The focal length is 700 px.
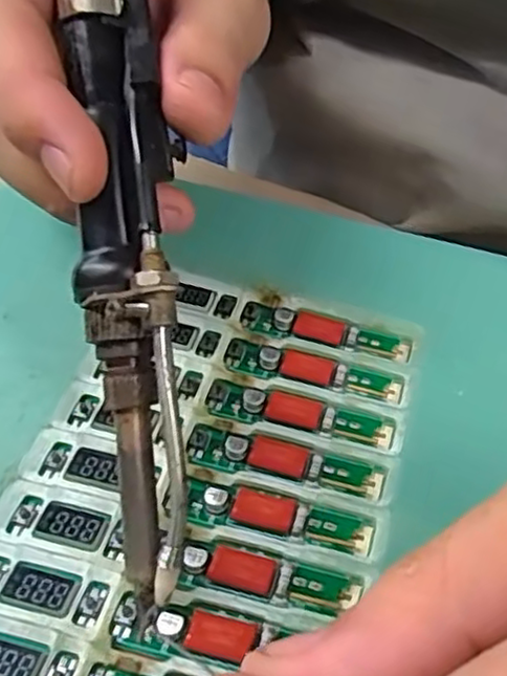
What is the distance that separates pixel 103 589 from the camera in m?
0.183

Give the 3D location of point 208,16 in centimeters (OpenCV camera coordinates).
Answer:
(-1.1, -8.6, 18.9)

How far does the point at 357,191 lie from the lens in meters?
0.312

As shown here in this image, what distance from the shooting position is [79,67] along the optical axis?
17.6 centimetres

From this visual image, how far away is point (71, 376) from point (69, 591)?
0.213 feet

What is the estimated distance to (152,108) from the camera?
0.175 meters

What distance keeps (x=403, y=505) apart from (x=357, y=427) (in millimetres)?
30

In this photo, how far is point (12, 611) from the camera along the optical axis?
17.8 centimetres

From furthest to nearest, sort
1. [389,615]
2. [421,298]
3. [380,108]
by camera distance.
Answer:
1. [380,108]
2. [421,298]
3. [389,615]

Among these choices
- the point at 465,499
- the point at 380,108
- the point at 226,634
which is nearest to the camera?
the point at 226,634

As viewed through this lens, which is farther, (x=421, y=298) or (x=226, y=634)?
(x=421, y=298)

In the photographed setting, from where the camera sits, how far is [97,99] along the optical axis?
0.177 m

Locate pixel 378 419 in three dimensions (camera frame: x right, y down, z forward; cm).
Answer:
(4.0, 2.5, 21.5)

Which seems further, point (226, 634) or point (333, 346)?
point (333, 346)

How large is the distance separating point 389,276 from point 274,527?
0.340ft

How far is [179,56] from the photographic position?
178mm

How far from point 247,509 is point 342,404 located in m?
0.045

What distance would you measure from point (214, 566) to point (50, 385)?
0.074 metres

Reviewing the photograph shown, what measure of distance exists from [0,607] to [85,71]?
0.130m

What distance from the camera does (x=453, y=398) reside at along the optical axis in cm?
21.6

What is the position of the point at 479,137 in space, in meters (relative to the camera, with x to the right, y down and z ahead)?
(0.088, -0.077, 0.261)

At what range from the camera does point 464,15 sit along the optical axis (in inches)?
9.32

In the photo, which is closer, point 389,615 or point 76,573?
point 389,615
